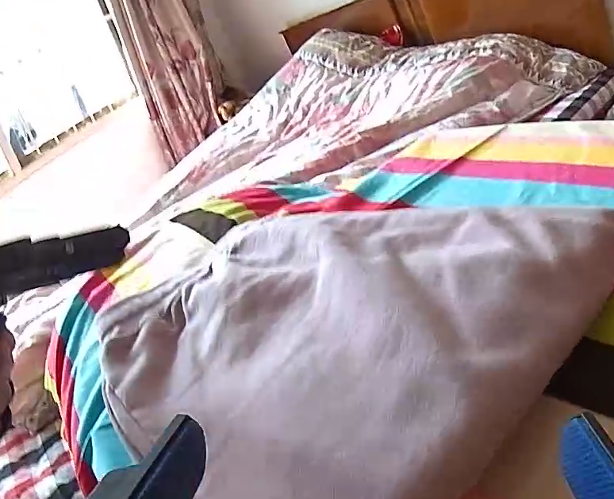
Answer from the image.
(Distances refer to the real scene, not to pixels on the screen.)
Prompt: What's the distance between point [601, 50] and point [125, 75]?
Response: Approximately 7.5 feet.

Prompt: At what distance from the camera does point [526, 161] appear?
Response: Approximately 1.5 feet.

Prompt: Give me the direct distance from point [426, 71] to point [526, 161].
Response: Approximately 3.7 feet.

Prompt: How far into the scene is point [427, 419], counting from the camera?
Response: Approximately 0.7 feet.

